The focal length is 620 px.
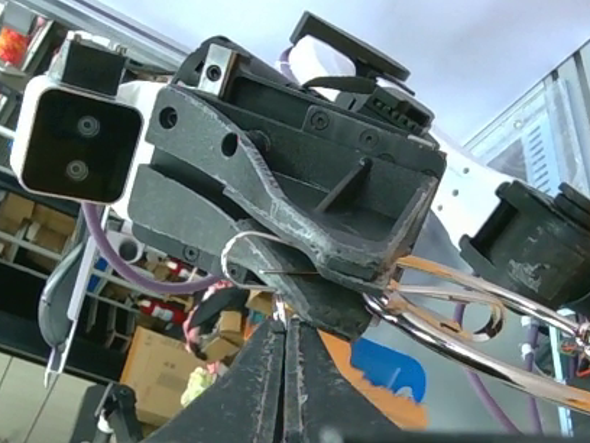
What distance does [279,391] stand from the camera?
0.095 metres

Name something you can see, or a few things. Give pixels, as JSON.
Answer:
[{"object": "keyring", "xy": [469, 353]}]

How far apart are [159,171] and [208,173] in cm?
2.7

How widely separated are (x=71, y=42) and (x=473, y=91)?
1.942 feet

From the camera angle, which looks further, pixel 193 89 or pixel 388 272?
pixel 193 89

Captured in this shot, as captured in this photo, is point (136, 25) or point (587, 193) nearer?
point (587, 193)

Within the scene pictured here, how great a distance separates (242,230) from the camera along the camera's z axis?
18.2 centimetres

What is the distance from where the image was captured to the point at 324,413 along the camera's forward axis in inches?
3.34

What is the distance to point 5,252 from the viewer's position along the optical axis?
13.442ft

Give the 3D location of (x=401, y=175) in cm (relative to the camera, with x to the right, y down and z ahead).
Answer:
(3.4, -1.4, 20.0)

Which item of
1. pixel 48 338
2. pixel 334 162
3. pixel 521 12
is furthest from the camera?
pixel 521 12

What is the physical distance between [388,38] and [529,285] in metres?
0.382

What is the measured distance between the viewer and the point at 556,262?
405 mm

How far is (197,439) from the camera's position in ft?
0.243

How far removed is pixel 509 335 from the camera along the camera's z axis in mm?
583

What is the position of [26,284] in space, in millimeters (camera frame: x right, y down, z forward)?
(-1806, 425, 4129)

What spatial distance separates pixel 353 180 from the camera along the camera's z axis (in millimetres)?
188
